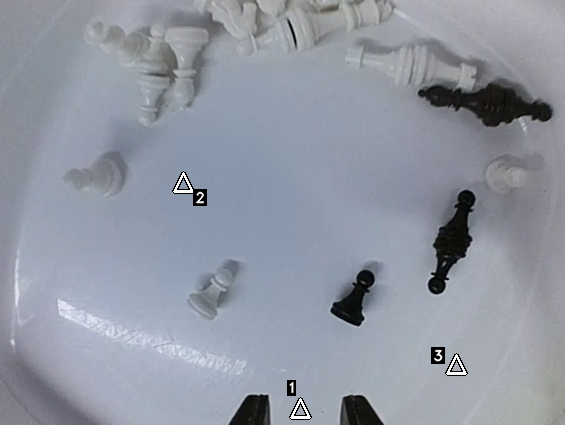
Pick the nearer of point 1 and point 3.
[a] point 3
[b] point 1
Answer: a
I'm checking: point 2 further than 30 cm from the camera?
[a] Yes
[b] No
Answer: b
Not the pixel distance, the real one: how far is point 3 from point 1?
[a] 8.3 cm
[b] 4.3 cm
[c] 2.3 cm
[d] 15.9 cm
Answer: a
